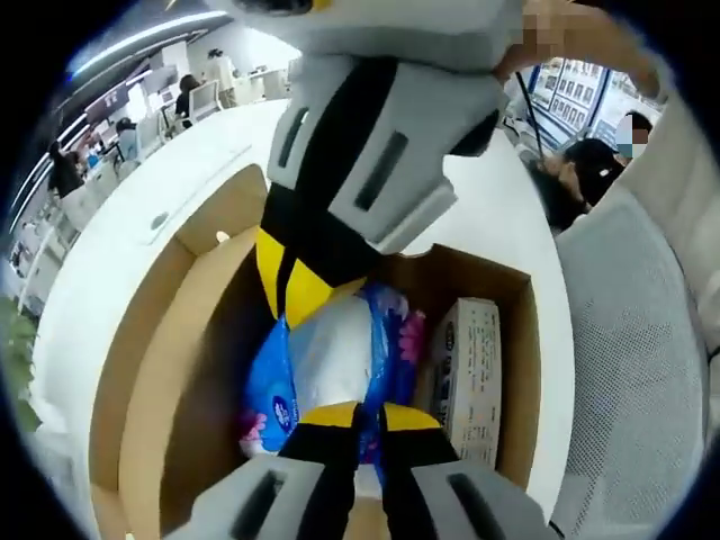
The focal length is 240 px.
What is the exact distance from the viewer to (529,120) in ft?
6.60

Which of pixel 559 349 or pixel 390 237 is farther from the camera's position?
pixel 559 349

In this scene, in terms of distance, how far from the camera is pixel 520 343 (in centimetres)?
10.7

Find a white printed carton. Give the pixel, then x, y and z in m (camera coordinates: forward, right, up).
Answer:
(470, 371), at (0.110, 0.051, -0.040)

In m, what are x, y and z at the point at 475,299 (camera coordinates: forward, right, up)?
(0.132, 0.062, -0.003)

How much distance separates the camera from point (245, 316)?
0.12 meters

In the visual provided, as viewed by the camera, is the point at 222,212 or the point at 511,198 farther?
the point at 511,198

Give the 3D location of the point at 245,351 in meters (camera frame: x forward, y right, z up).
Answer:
(0.118, -0.071, -0.032)

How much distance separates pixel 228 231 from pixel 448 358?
0.18m

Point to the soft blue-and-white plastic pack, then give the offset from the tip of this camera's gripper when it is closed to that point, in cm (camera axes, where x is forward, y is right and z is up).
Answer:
[326,371], offset (-0.5, -2.1, 0.9)

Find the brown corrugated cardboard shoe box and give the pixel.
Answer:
(146,371)

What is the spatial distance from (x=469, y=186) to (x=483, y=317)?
268mm

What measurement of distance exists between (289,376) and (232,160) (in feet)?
1.42

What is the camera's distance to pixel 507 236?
25.7 cm

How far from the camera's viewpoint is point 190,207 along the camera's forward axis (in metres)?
0.27

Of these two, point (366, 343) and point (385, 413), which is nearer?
point (385, 413)

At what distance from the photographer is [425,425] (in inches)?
3.18

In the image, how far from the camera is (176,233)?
0.17 m

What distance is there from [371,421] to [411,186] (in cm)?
10.8

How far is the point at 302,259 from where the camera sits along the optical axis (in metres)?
0.09
